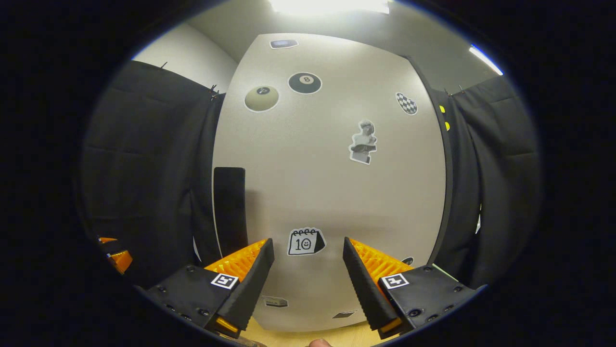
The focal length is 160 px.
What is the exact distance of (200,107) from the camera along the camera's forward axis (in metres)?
0.743

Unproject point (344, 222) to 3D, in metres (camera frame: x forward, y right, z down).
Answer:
(0.157, 0.039, 0.056)

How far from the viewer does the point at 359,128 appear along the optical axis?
6.59 inches

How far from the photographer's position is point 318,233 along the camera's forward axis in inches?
6.02

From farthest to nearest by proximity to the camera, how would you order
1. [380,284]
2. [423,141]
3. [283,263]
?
1. [423,141]
2. [283,263]
3. [380,284]

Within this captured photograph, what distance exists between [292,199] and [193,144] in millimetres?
841

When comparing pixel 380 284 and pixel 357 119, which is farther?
pixel 357 119

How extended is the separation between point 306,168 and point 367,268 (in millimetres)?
118

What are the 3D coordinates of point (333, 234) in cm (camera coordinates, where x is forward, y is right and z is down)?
(15.5, 2.7, 7.0)

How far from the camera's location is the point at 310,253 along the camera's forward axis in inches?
5.91

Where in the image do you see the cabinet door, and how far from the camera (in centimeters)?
(332, 193), 15.8 centimeters

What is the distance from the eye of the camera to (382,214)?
0.164 metres

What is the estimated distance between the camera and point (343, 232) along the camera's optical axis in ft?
0.513

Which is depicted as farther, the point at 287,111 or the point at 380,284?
the point at 287,111

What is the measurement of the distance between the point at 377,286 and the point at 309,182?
0.122m

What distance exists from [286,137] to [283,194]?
67mm

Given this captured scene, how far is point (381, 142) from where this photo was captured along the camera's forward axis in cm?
17.0

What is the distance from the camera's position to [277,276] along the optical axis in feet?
0.469
